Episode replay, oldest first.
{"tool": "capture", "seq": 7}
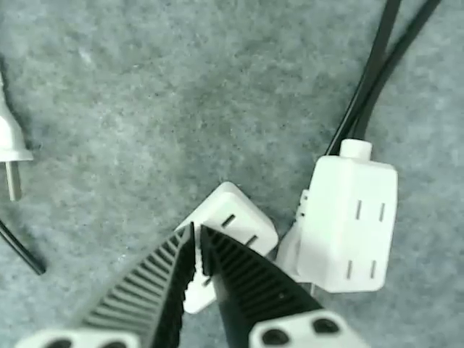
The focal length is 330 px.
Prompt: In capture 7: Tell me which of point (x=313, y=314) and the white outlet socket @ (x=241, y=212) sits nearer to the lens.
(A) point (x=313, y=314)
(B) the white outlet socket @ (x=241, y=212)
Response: A

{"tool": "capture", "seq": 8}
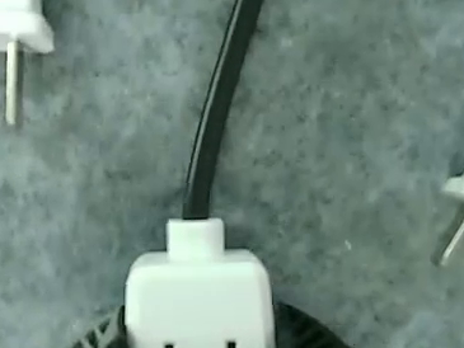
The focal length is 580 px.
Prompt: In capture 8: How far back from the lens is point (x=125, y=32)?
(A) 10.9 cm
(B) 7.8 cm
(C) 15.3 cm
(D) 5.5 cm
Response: A

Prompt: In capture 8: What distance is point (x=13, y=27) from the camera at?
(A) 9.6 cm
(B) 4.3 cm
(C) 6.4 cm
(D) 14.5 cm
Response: A

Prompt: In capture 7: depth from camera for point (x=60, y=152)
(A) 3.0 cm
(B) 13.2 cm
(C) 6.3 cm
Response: B

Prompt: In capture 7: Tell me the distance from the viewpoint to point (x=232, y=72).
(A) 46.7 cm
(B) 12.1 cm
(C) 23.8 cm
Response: B

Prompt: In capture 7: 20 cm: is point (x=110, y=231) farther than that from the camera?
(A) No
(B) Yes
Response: A

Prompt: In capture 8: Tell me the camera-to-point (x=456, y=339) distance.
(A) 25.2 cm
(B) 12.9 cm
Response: B

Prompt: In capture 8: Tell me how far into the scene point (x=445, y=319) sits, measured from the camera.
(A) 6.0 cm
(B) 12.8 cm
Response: B

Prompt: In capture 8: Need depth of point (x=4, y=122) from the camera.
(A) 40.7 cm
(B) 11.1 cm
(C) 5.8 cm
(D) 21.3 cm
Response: B

